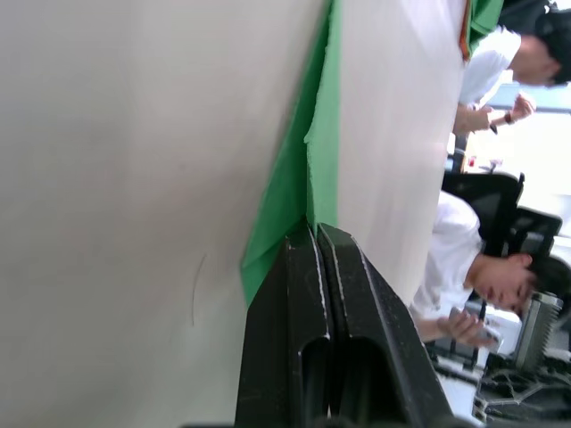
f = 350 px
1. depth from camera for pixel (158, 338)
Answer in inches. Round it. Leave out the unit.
3
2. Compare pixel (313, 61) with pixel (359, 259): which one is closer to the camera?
pixel (359, 259)
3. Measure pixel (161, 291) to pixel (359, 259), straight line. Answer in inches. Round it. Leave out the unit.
2
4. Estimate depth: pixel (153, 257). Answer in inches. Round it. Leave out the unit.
3
